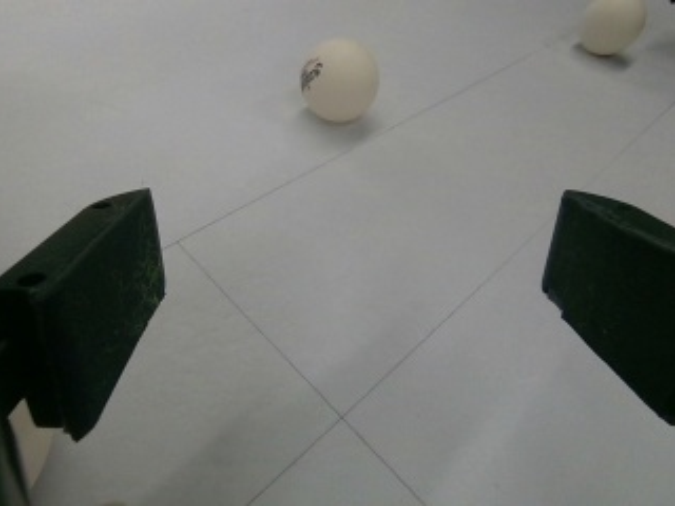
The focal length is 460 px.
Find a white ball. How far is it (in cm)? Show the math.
Location: (338, 76)
Endpoints: (311, 109), (368, 52)
Apparent size = √((368 − 311)² + (109 − 52)²) = 81 px
Actual size ≈ 3.9 cm
Distance from the camera = focal length × actual size / apparent size = 460 × 3.9 / 81 = 22.1 cm
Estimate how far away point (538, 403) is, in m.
0.147
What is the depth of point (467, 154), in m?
0.232
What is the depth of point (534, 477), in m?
0.132
